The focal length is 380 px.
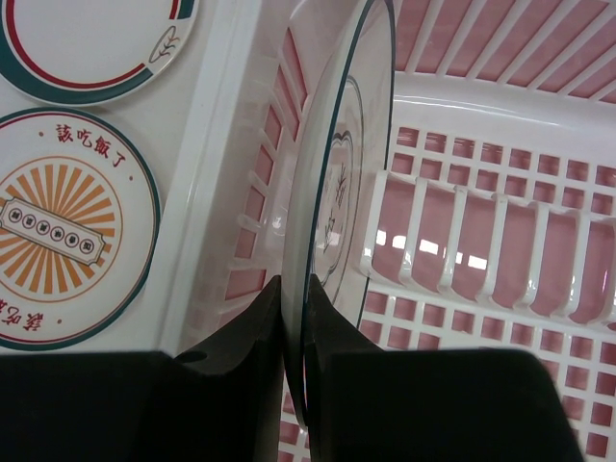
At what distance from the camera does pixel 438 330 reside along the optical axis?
0.842ft

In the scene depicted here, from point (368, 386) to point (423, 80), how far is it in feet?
0.834

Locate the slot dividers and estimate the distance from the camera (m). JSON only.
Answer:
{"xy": [497, 241], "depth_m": 0.259}

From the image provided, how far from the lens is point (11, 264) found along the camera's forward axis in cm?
28.4

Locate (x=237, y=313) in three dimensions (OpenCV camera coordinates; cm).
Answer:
(-3.5, 3.8, 18.3)

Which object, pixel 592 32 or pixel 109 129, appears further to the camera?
pixel 109 129

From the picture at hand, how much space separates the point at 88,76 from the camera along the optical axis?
29.1 centimetres

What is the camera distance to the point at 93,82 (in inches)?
11.41

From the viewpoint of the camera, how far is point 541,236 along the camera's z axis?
25.7 cm

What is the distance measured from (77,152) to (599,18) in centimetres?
33.8

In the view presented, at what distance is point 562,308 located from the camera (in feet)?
0.822

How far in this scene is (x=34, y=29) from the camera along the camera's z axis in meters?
0.298

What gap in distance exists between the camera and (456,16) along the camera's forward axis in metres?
0.195

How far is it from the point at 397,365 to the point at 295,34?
17.5 cm

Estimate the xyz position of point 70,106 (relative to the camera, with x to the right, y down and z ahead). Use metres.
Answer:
(-0.181, -0.096, 0.285)

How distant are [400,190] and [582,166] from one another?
0.421ft

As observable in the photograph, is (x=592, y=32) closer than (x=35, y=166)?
Yes

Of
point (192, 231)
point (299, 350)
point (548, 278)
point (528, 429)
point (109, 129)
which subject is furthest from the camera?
point (109, 129)
